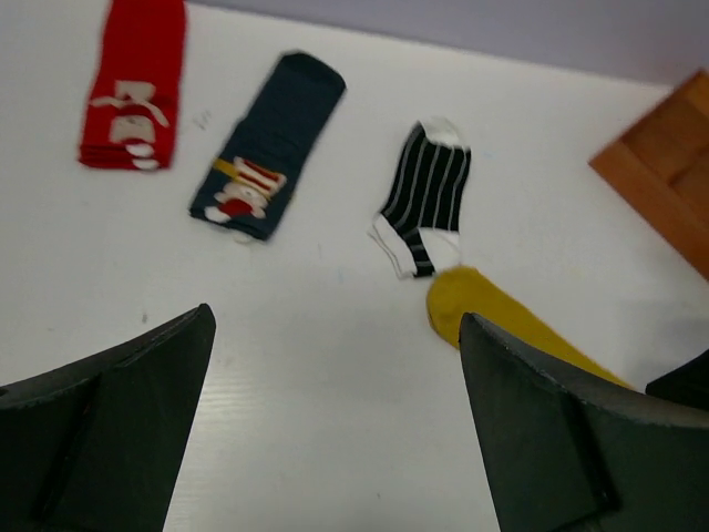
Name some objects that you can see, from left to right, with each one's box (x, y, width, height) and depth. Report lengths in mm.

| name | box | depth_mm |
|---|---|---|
| red sock | [79, 0, 107, 170] | 423 |
| dark blue sock | [191, 52, 155, 189] | 418 |
| black white striped sock | [369, 119, 102, 159] | 446 |
| yellow sock | [427, 267, 204, 121] | 432 |
| brown wooden box | [589, 71, 120, 209] | 560 |

